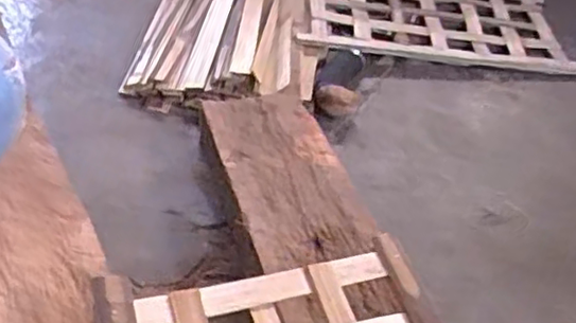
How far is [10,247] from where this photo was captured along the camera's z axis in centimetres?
54.6

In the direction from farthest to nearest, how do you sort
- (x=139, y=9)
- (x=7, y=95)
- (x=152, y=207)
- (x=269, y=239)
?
(x=139, y=9)
(x=152, y=207)
(x=269, y=239)
(x=7, y=95)

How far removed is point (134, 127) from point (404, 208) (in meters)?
0.31

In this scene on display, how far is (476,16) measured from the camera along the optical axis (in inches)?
38.85

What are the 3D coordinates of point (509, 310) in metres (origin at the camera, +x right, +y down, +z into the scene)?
(0.188, 0.126, 0.586)

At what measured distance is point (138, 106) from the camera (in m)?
0.81

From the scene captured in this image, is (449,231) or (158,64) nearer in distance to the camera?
(449,231)

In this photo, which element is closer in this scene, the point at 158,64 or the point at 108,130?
the point at 108,130

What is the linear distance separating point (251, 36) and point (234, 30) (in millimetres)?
36

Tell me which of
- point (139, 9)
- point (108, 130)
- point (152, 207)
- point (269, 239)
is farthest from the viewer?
point (139, 9)

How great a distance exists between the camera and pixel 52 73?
2.784ft

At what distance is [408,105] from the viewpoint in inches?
31.61

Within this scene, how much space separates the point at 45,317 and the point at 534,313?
1.286ft

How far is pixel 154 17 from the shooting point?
969mm

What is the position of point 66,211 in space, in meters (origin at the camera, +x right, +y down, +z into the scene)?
(-0.181, 0.041, 0.570)

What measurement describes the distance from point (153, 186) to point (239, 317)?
0.24 m

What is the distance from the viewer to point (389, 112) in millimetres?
787

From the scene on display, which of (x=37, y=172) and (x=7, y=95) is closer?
(x=7, y=95)

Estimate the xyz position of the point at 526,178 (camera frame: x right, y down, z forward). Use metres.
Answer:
(0.243, 0.017, 0.713)

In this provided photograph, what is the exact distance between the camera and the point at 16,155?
0.62 metres

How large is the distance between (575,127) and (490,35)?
22.4cm

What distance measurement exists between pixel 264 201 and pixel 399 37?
1.295 ft

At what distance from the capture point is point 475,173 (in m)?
0.72
